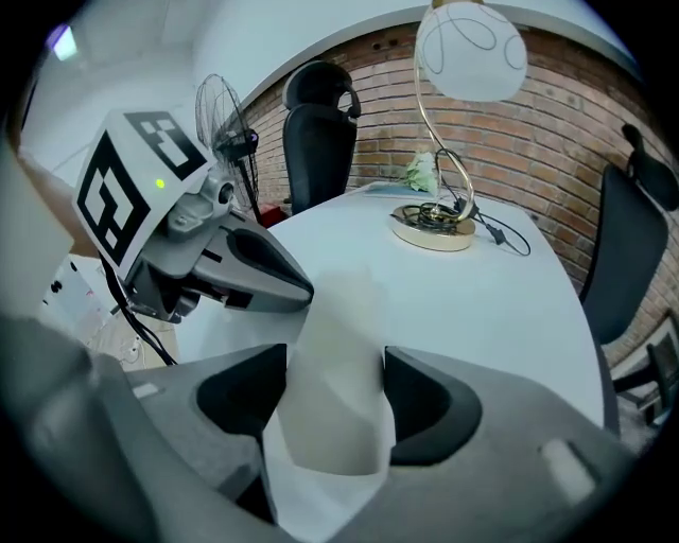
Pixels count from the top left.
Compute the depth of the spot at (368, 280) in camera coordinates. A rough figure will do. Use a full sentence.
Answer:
The spot at (368, 280) lies at roughly 19 cm from the camera.
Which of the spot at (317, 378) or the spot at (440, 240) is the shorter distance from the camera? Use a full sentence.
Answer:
Out of the spot at (317, 378) and the spot at (440, 240), closest to the camera is the spot at (317, 378).
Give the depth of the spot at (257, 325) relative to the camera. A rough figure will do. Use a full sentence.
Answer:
From the viewpoint of this photo, the spot at (257, 325) is 15 cm away.
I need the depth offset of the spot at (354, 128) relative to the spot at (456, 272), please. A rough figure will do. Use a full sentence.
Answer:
The difference in camera distance, the spot at (354, 128) minus the spot at (456, 272), is 31 cm.
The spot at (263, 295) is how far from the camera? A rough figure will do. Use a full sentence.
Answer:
The spot at (263, 295) sits 11 cm from the camera.
